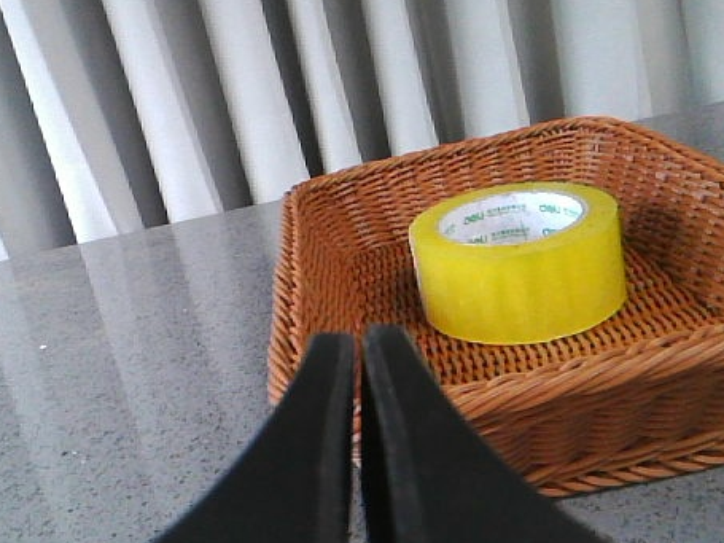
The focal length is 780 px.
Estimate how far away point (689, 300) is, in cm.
40.5
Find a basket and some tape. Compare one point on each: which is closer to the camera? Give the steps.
Basket: at (689, 363), depth: about 25.6 cm
Tape: at (517, 263), depth: about 37.7 cm
Depths: 25.6 < 37.7
Answer: basket
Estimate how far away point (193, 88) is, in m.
0.766
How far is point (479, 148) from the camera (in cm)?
56.7
